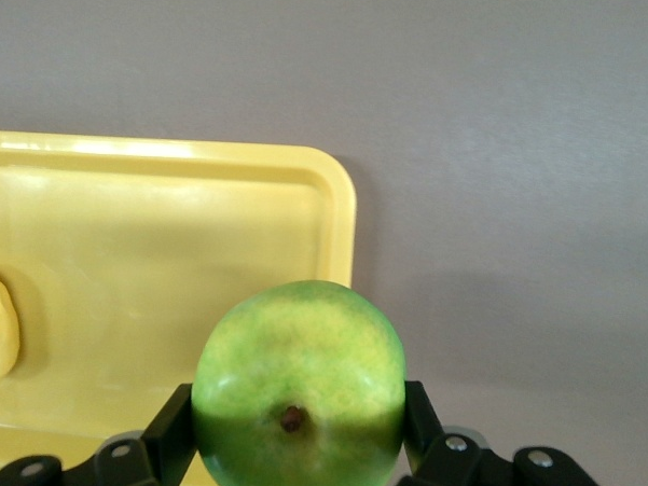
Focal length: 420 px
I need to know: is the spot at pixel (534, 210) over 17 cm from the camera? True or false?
True.

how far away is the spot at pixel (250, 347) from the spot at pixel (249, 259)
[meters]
About 0.178 m.

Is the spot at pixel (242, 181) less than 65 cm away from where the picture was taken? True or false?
True.

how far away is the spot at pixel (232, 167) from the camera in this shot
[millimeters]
About 277 mm.

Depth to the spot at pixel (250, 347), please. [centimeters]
About 13.1 cm.

